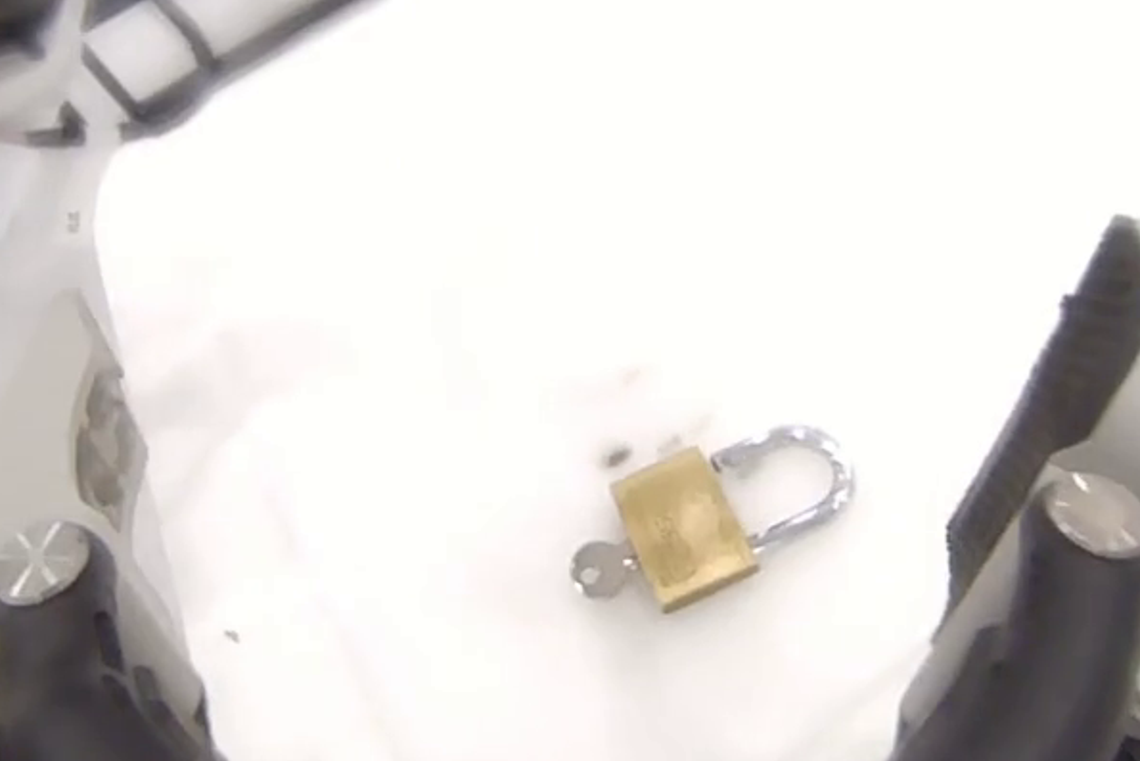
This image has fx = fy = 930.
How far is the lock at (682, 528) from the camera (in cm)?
30.9
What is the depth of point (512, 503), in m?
0.327
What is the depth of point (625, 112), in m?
0.439
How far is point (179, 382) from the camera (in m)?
0.403
